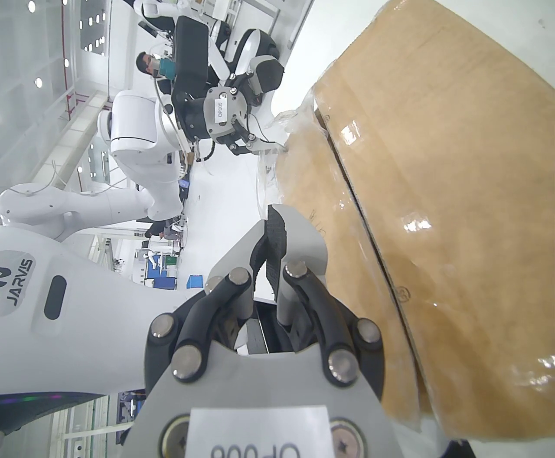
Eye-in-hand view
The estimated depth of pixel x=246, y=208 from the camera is 234cm.
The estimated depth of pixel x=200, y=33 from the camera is 20cm.
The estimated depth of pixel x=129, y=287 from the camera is 43cm.
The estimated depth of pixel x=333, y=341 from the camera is 6cm.
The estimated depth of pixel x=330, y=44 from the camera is 47cm.
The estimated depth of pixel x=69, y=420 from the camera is 319cm.
